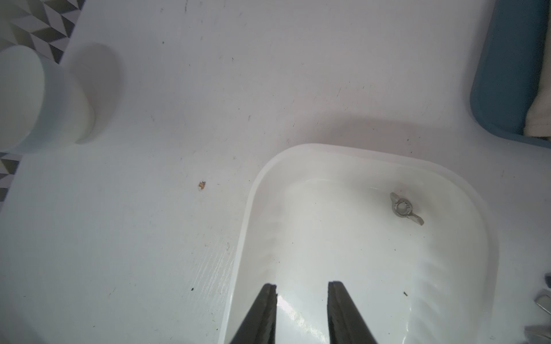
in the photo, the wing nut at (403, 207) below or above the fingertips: above
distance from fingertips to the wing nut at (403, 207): 5.5 inches
